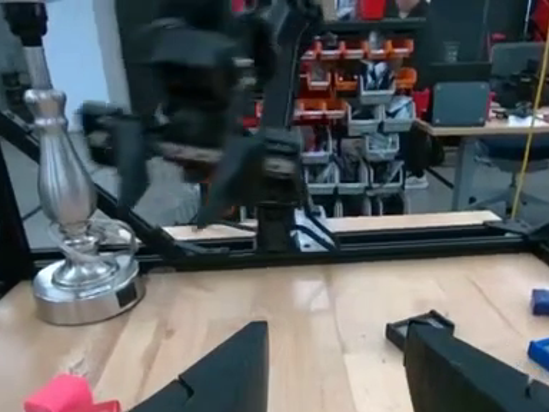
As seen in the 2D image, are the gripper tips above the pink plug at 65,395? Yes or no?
Yes.
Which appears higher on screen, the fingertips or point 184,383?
The fingertips.
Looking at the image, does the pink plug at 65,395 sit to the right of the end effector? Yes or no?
No.
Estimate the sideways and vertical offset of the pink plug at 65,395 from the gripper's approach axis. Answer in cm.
18.8 cm left / 17.1 cm down.
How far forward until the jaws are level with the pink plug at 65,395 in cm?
20.3 cm.
